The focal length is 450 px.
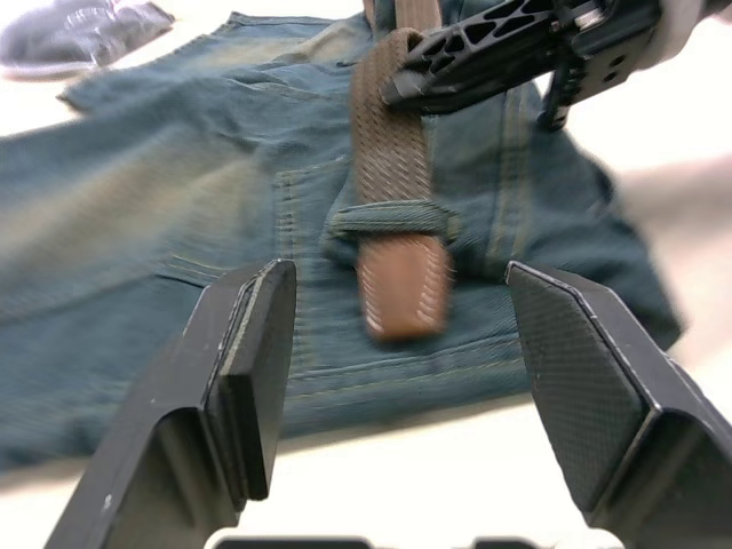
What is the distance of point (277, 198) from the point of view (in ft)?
0.766

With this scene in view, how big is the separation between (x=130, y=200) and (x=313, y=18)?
1.328ft

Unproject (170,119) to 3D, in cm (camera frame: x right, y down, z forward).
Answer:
(-13.0, -10.5, 30.6)

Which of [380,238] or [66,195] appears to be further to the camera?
[66,195]

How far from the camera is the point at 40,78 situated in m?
0.459

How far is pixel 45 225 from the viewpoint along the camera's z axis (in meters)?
0.235

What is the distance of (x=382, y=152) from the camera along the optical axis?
20.7 cm

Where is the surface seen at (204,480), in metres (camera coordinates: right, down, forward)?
(-0.021, 0.028, 0.060)

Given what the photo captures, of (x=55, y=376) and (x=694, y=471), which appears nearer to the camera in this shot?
(x=694, y=471)

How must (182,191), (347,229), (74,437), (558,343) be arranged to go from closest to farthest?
(558,343), (74,437), (347,229), (182,191)

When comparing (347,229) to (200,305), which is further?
(347,229)

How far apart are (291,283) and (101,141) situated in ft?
0.935

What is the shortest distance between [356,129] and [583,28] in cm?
10.5

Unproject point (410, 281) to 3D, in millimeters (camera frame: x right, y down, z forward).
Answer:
(18, 4, 167)

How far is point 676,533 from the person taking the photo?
0.055 m

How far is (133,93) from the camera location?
14.85 inches

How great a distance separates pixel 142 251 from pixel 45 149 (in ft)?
0.537

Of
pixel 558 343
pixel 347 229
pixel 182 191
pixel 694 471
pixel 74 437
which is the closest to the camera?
pixel 694 471

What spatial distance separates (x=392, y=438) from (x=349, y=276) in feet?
0.228

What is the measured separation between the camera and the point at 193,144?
0.937 ft

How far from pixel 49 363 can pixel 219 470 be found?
0.139 metres

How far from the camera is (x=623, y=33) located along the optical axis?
0.566 ft

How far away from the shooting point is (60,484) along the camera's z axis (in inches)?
5.51
